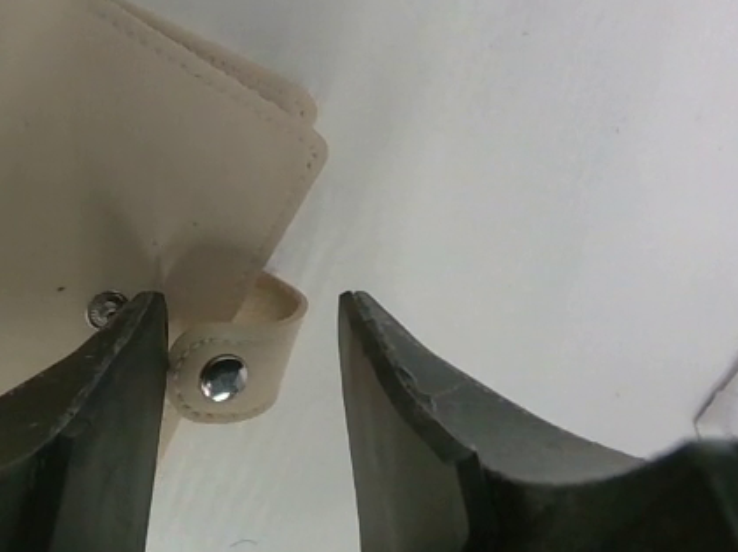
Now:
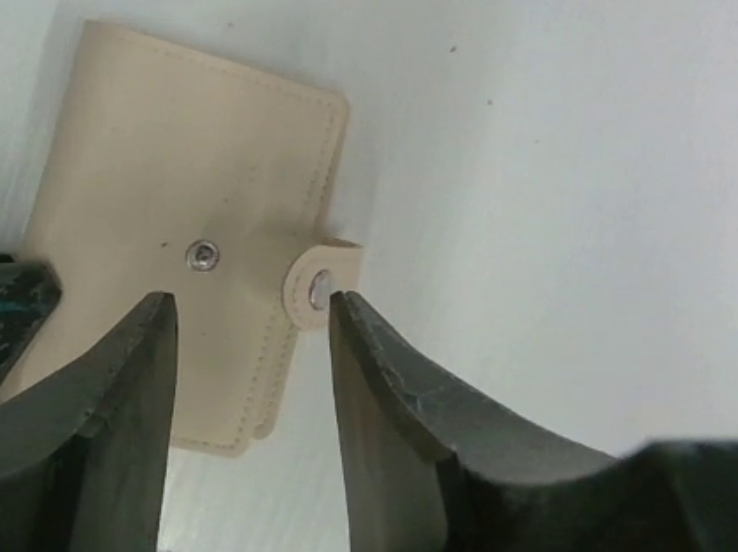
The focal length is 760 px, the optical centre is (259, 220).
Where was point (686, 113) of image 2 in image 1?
[689, 7]
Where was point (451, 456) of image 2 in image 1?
on the gripper
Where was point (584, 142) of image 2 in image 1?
[577, 38]
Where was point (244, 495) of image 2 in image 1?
hidden
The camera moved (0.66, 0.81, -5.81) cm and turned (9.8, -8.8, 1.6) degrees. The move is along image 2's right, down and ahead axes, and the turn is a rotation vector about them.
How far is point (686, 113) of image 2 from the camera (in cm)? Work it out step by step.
In image 1: (689, 7)
Lens distortion: small
Corrected for the turn = (689, 7) rotated by (-9.8, 8.8, -1.6) degrees = (834, 113)
Shift in x = 834 - 686 = 148 px
Pixels from centre = 834 - 259 = 575 px
Depth = (focal length · move right - pixels from centre · move ahead) / shift = (760 · 0.66 - 575 · (-5.81)) / 148 = (501.6 - (-3340.75)) / 148 = 3842.35 / 148 = 26.0 cm
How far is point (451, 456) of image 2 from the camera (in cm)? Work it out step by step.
In image 1: it moves with the camera, so can't triangulate
Depth by eye ≈ 7.0 cm
